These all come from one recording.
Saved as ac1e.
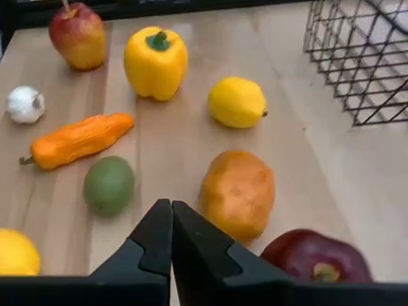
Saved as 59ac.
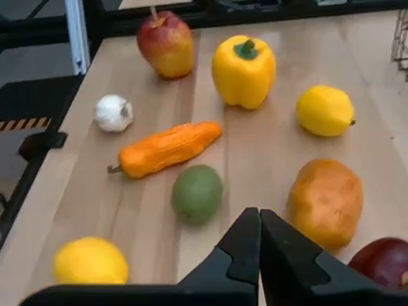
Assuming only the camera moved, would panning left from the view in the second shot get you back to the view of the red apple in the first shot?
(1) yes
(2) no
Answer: (2)
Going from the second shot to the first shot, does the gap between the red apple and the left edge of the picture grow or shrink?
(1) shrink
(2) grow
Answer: (1)
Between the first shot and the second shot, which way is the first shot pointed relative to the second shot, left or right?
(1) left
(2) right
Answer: (2)
